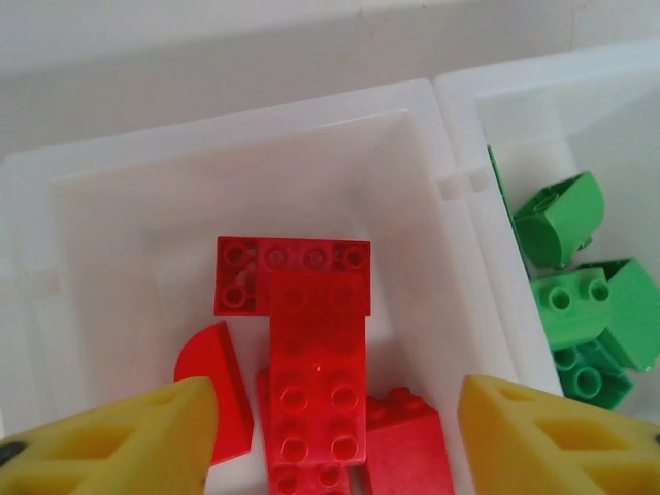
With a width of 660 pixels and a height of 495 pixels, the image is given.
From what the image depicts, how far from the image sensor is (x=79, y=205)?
0.112 metres

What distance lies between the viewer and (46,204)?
0.336 feet

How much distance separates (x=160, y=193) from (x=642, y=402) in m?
0.238

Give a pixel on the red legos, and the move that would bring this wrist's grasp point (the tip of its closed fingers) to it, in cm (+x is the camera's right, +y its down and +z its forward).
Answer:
[309, 340], offset (-0.8, -0.4, 3.8)

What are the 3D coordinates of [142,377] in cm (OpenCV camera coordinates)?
(-6.4, 4.5, 13.7)

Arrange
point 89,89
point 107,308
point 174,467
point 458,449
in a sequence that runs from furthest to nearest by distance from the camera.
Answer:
point 89,89
point 458,449
point 107,308
point 174,467

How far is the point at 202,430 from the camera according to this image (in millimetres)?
86

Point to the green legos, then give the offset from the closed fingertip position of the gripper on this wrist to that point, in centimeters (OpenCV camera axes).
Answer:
(579, 300), offset (8.7, -1.6, 5.0)

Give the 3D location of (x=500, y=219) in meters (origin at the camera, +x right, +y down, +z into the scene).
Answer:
(0.049, -0.008, 0.117)

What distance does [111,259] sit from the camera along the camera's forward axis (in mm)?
136

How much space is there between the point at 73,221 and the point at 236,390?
3.07 inches

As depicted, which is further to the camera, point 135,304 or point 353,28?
point 353,28

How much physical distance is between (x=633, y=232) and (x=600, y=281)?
69mm

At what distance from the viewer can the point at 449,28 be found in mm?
211

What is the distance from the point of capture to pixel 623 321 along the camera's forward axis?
170mm

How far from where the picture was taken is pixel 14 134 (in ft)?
0.572

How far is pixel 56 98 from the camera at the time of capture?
178mm

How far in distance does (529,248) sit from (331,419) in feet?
0.406

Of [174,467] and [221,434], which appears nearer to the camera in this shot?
[174,467]
